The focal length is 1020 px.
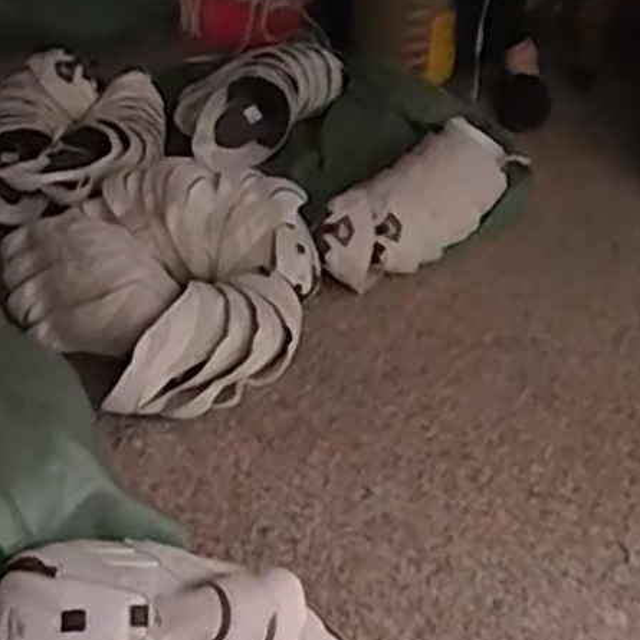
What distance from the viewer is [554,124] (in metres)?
1.906

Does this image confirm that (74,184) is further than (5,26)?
No

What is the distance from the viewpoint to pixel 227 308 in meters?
1.197

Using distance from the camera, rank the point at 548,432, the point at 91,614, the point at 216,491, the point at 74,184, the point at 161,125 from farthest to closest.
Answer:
the point at 161,125
the point at 74,184
the point at 548,432
the point at 216,491
the point at 91,614

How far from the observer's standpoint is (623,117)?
1882mm

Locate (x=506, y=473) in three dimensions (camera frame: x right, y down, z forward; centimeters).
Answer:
(21.4, 17.6, 119.8)

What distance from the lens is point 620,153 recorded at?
1.819m

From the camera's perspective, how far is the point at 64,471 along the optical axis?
82.0 cm

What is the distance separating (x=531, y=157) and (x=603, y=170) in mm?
124

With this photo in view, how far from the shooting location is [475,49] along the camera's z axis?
184.2 cm

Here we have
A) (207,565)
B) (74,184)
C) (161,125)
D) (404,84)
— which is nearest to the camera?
(207,565)

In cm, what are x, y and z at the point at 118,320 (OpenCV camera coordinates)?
(-24.1, 0.0, 121.8)

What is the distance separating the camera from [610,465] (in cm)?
122.7

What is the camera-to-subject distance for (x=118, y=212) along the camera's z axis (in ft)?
4.550

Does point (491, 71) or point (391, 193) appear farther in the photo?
point (491, 71)

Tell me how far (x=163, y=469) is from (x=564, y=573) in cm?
45.2

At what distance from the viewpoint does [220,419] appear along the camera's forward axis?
1218mm

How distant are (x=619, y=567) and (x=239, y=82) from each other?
99.5 cm

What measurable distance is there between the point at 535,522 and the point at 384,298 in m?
0.421

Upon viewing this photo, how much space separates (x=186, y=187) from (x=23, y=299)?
25.8cm

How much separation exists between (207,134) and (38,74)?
11.35 inches

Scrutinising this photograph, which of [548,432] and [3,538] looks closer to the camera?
[3,538]

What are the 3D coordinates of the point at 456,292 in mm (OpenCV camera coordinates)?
(194, -39, 1471)
